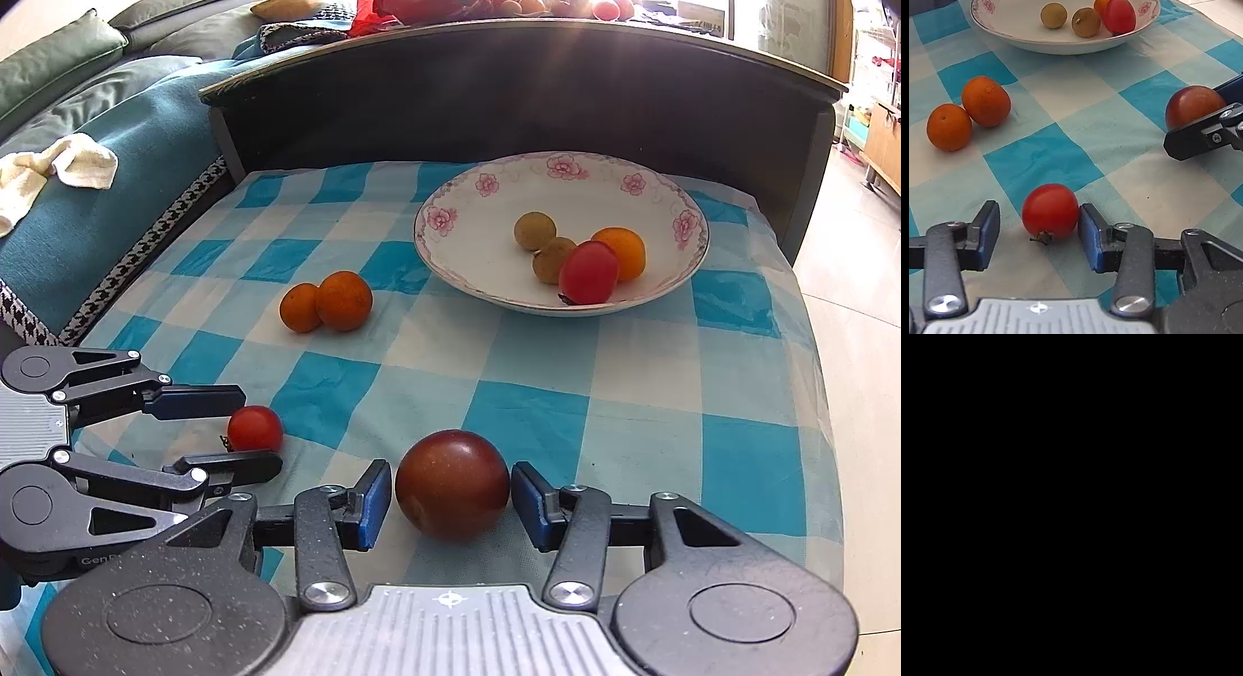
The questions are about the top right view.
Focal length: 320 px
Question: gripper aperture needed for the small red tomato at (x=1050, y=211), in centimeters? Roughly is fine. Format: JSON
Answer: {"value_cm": 3}

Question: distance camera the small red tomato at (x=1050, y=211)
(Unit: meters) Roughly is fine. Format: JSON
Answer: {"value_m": 0.14}

